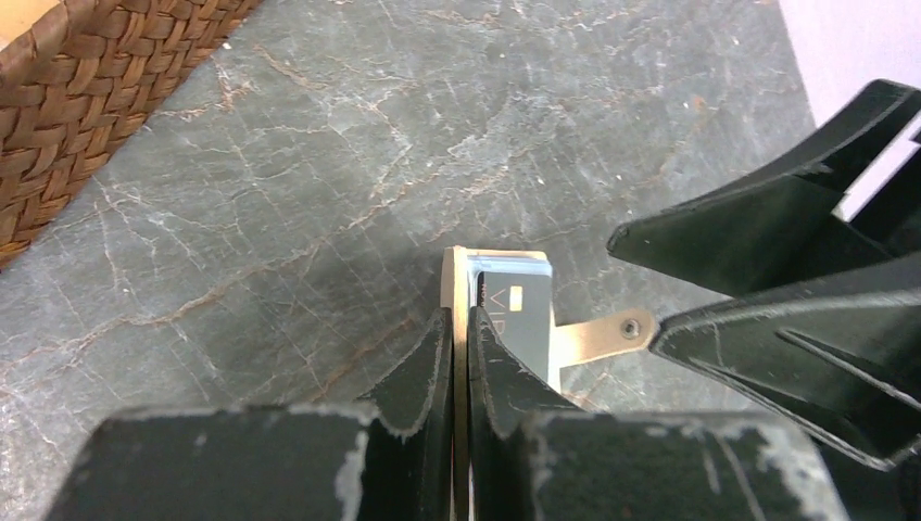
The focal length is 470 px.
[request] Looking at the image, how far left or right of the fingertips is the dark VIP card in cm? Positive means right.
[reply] +2.2
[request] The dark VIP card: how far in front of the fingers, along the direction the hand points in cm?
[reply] 3.9
